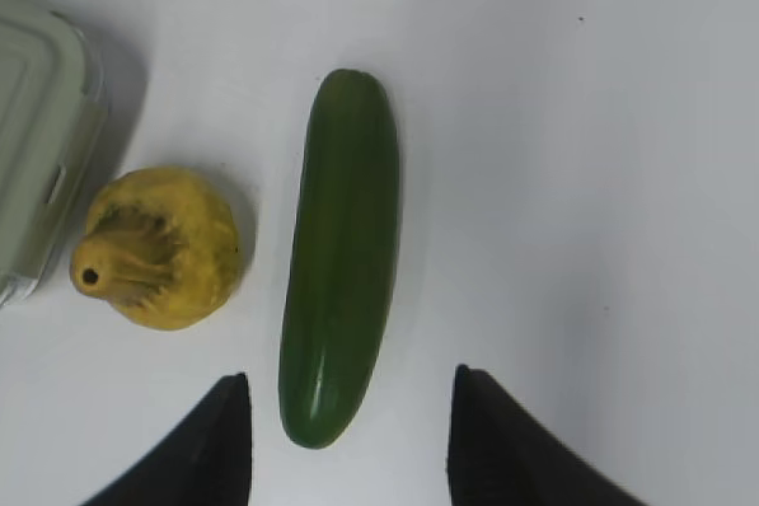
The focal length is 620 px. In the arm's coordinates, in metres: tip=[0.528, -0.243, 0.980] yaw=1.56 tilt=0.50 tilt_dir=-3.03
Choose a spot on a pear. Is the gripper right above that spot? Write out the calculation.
Pear: pixel (158, 249)
Going straight down, the gripper lands at: (365, 362)
Offset right in the picture: about -0.085 m
Offset up in the picture: about 0.049 m
Picture right, in the arm's axes = (cos(yaw), sin(yaw)) = (cos(1.56), sin(1.56)) = (0.011, 1.000)
Picture up, in the arm's axes = (-sin(yaw), cos(yaw)) = (-1.000, 0.011)
Move = offset right * picture right + offset up * picture up = -0.085 * (0.011, 1.000) + 0.049 * (-1.000, 0.011) = (-0.050, -0.084) m
Target = tip + move = (0.528, -0.243) + (-0.050, -0.084) = (0.478, -0.327) m
Length of the move = sqrt((-0.050)^2 + (-0.084)^2) = 0.098 m
Lined up (within 0.02 m)? 0.098 >= 0.02, so no
